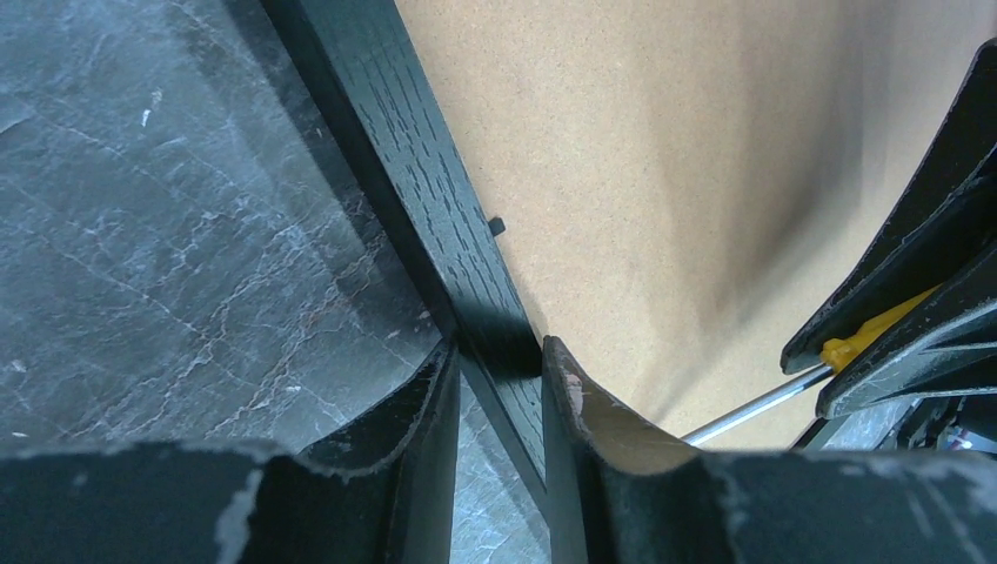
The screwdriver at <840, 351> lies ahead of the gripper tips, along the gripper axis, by 0.015 meters.
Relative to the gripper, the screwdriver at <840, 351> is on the right.
